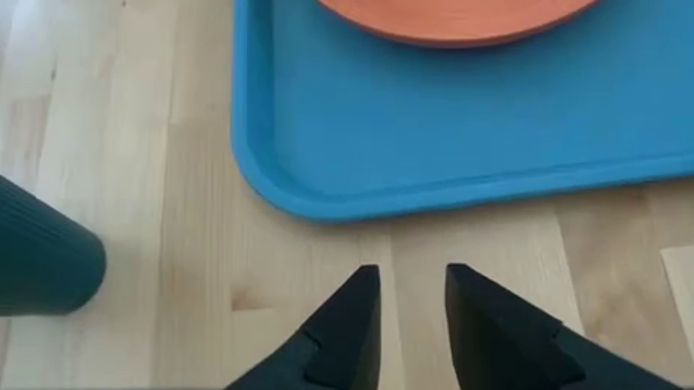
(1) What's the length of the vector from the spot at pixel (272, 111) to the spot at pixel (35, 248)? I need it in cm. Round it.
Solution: About 15 centimeters apart.
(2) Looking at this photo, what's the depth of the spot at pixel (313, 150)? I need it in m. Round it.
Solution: Depth: 0.30 meters.
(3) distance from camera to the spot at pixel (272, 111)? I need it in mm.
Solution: Estimated at 311 millimeters.
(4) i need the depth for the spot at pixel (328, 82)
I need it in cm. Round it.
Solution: I'd say 31 centimeters.
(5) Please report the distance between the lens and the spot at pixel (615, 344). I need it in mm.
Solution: Approximately 231 millimeters.
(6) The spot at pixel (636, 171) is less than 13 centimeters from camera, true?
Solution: No
